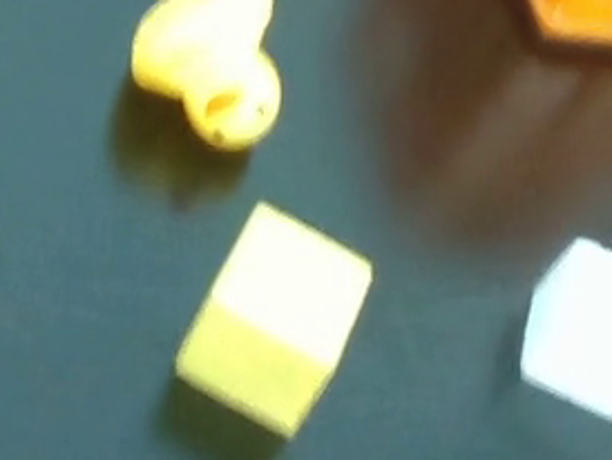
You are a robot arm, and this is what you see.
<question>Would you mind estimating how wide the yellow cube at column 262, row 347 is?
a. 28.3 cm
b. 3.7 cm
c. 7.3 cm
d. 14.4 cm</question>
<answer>b</answer>
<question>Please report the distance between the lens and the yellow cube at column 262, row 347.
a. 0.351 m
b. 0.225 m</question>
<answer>a</answer>
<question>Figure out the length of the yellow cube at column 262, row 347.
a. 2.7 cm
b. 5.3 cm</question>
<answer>b</answer>
